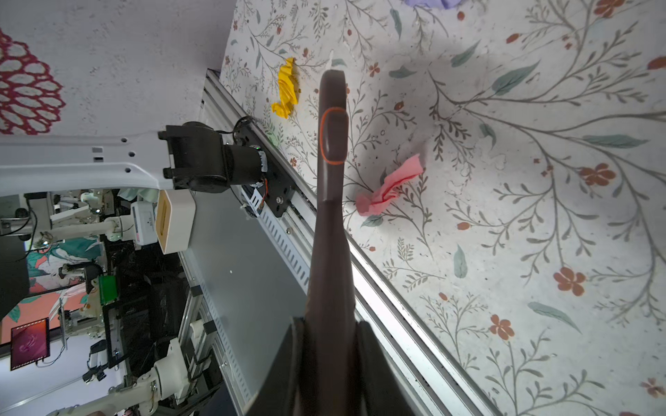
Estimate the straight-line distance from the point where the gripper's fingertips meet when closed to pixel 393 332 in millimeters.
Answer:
216

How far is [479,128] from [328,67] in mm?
205

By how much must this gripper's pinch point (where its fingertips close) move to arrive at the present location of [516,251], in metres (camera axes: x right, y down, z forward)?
(0.156, -0.012, 0.099)

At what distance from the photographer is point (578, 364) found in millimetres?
173

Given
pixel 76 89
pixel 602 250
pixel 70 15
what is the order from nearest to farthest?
pixel 602 250
pixel 70 15
pixel 76 89

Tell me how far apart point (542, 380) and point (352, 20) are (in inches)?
15.16

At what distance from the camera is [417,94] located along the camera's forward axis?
0.239 m

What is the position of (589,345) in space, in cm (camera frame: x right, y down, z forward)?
(18.8, 9.7, 16.9)

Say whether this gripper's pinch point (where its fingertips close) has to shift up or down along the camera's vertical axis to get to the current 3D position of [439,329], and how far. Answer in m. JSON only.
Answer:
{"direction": "down", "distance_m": 0.072}

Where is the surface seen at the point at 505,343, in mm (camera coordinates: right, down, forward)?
(152, 115, 202)

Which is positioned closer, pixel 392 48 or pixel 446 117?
pixel 446 117

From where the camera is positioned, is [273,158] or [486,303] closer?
[486,303]

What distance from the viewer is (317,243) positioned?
0.402ft

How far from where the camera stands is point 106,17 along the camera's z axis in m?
0.419

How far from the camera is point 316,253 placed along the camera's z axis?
11.6 centimetres

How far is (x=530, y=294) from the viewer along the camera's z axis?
0.189 m

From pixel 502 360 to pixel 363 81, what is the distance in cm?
29.9

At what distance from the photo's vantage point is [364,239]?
0.964 feet

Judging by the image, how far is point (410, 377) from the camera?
26.3cm

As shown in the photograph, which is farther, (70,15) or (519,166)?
(70,15)

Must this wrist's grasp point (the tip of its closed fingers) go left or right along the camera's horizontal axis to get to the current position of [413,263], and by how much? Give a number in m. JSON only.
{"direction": "right", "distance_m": 0.091}

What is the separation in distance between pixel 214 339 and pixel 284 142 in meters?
0.569

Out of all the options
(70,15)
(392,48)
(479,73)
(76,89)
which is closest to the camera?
(479,73)

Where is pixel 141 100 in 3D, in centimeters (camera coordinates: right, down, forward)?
(-42.8, -21.7, 52.5)

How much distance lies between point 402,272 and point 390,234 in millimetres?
41

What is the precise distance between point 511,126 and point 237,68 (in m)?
0.482

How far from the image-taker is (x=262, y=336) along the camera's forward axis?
0.473 metres
